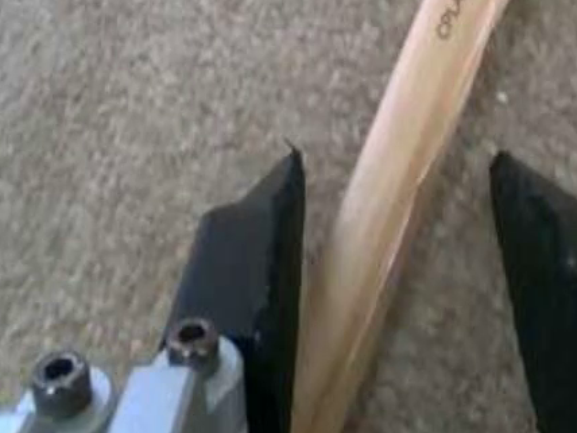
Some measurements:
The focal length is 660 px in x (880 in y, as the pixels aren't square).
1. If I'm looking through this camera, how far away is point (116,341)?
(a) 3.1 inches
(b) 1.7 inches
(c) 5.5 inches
(c)
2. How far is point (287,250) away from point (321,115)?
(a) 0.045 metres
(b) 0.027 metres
(a)
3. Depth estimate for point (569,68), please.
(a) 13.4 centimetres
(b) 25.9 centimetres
(a)
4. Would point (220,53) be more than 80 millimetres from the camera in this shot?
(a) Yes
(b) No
(a)
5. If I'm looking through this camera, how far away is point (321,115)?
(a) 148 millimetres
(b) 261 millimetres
(a)
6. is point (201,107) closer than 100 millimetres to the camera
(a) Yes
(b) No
(b)
